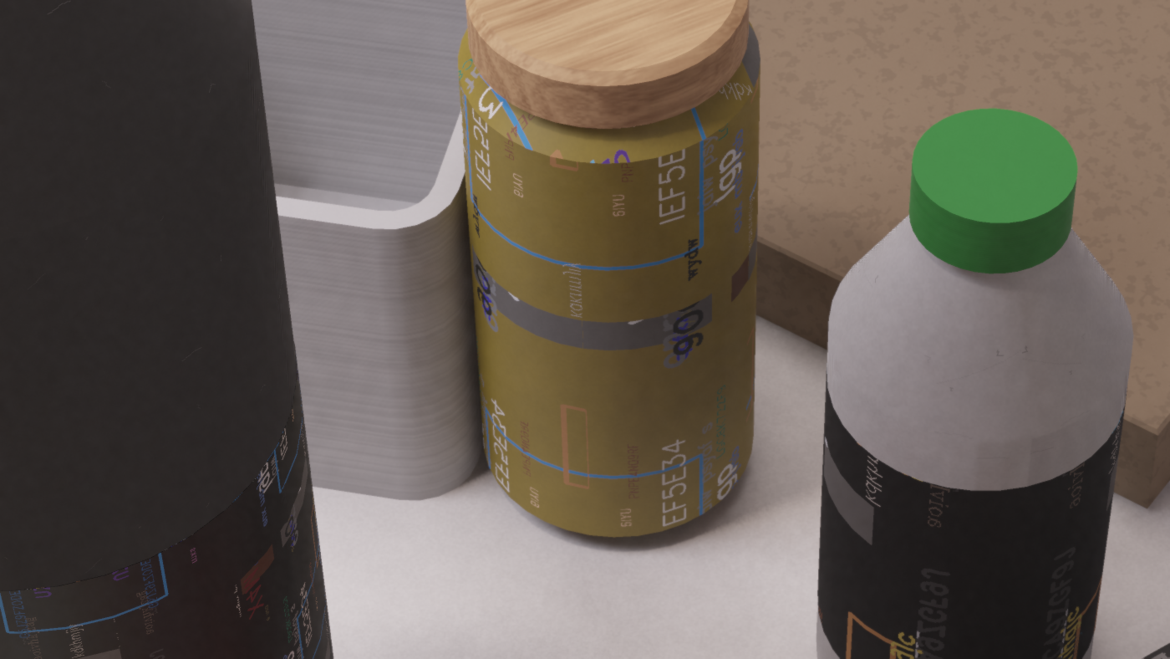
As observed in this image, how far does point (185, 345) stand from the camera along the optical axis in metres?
0.53

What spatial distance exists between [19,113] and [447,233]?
0.749 feet

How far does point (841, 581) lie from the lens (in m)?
0.69

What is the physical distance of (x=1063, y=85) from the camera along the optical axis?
2.666 feet

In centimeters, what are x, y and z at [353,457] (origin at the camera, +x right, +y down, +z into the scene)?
(-5.1, 2.8, 75.7)

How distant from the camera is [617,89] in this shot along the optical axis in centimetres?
65.5

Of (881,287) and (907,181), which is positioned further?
(907,181)

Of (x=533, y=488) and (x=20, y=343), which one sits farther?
(x=533, y=488)

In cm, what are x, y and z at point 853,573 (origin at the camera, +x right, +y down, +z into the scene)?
(5.3, 4.8, 68.8)

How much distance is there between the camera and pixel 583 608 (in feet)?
2.43

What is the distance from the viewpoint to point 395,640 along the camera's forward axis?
29.02 inches

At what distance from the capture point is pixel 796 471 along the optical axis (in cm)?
76.7

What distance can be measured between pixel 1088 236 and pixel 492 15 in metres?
0.18

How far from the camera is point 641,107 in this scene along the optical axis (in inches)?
25.96

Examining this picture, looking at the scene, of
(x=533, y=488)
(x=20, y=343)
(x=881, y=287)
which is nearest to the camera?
(x=20, y=343)

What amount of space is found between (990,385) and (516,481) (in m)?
0.14

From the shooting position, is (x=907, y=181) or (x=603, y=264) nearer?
(x=603, y=264)

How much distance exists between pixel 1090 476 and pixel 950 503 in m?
0.03

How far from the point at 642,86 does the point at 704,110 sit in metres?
0.02

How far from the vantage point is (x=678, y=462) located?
0.73 m

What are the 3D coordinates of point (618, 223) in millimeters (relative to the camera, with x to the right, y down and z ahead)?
(6, -21, 678)

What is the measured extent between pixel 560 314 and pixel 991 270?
0.11 meters

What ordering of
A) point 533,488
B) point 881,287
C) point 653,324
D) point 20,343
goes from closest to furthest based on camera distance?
point 20,343
point 881,287
point 653,324
point 533,488
